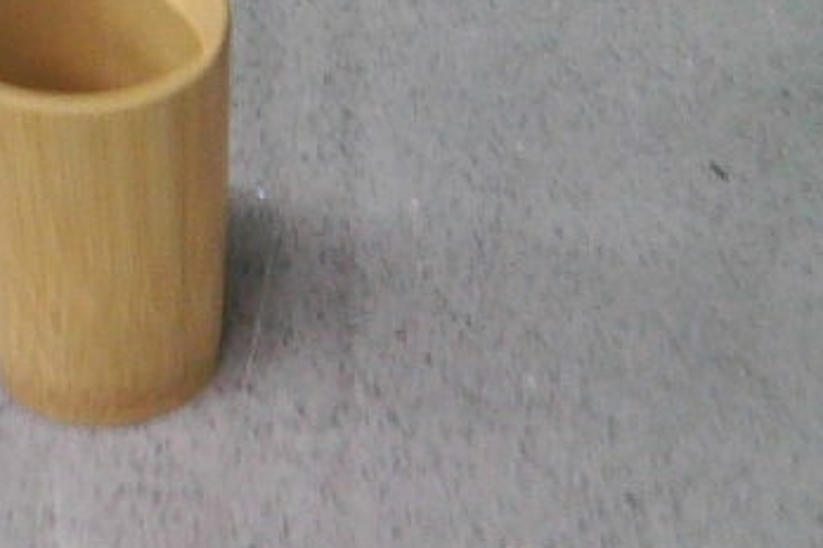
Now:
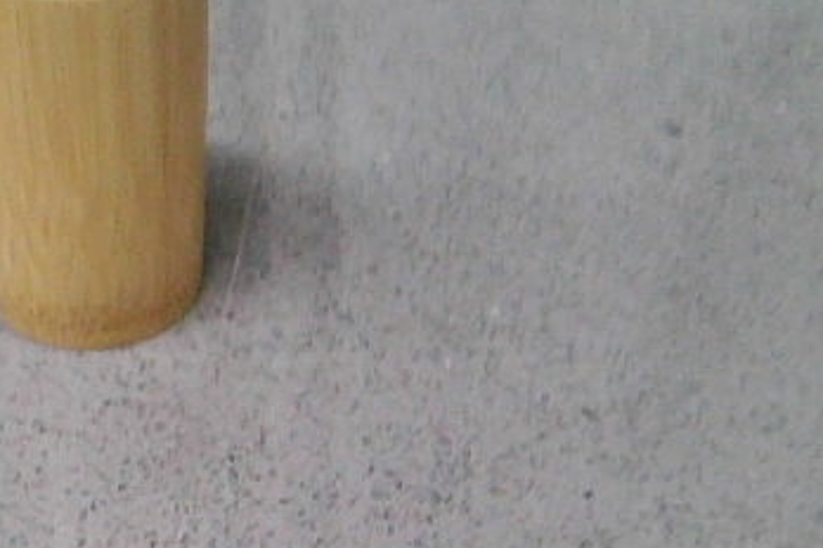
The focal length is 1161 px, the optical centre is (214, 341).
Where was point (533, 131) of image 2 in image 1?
[569, 172]
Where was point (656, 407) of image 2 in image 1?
[703, 493]
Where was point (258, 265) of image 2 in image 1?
[280, 330]
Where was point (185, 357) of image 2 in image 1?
[203, 437]
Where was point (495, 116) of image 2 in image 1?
[529, 156]
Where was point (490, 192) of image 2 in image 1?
[524, 243]
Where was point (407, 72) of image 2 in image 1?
[436, 104]
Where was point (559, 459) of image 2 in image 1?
out of view
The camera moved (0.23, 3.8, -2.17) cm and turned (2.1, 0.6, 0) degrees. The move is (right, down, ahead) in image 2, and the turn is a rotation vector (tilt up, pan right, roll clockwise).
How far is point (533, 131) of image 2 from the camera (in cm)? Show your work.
Same point in image 1: (569, 172)
Lens distortion: small
Without the rotation = (569, 172) rotated by (-2.1, -0.6, 0) degrees = (554, 216)
Shift in y = 216 - 131 = 85 px
Pixels from centre = 216 - 341 = -125 px
Depth = (focal length × move down - pixels from centre × move ahead) / shift = (1161 × 3.8 - (-125) × (-2.17)) / 85 = (4411.8 - 271.25) / 85 = 4140.55 / 85 = 48.7 cm
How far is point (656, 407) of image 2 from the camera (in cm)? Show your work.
Same point in image 1: (703, 493)
Lens distortion: small
Without the rotation = (703, 493) rotated by (-2.1, -0.6, 0) degrees = (691, 536)
Shift in y = 536 - 407 = 129 px
Pixels from centre = 536 - 341 = 195 px
Depth = (focal length × move down - pixels from centre × move ahead) / shift = (1161 × 3.8 - 195 × (-2.17)) / 129 = (4411.8 - (-423.15)) / 129 = 4834.95 / 129 = 37.5 cm
